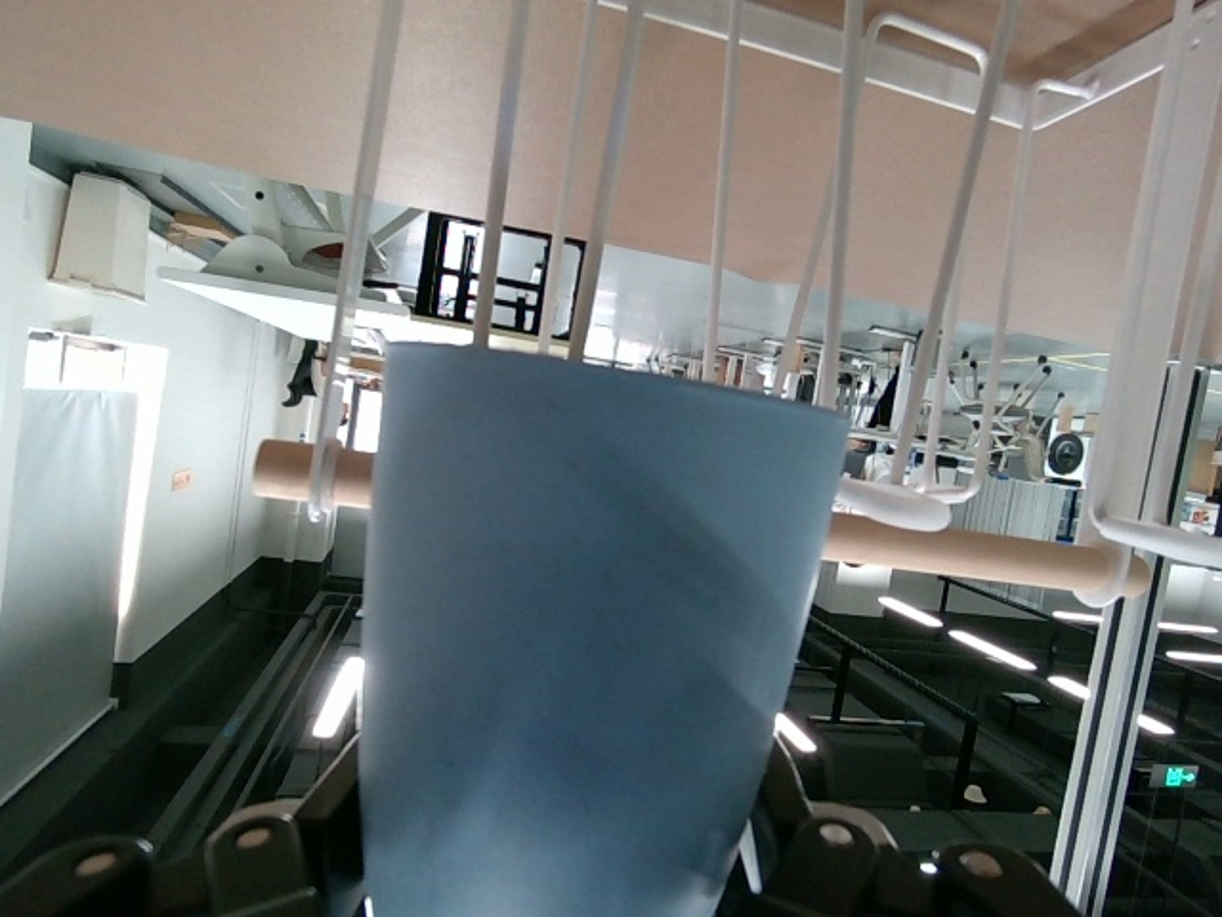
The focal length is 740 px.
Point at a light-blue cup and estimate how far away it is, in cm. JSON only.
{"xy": [596, 539], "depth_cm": 9.8}
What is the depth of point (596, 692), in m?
0.103
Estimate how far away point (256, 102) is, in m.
0.398
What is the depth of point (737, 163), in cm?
38.7
